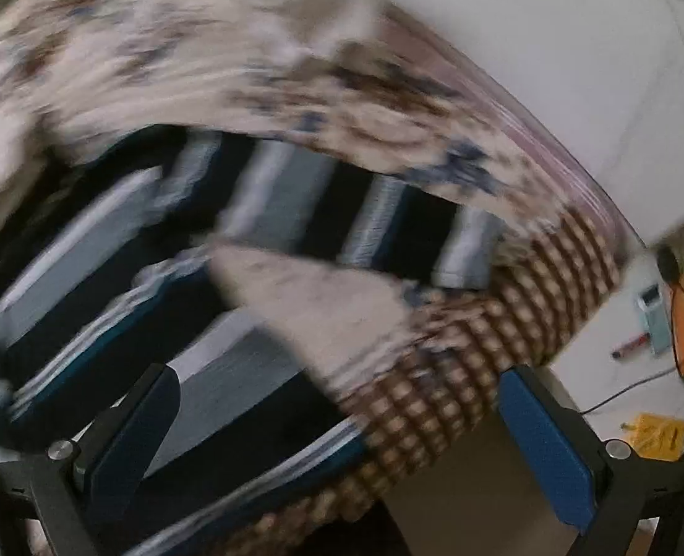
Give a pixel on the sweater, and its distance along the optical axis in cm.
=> (194, 283), 44 centimeters
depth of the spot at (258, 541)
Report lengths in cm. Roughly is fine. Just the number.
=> 35
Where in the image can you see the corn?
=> not in this picture
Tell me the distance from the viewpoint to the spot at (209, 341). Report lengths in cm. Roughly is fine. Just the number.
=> 42
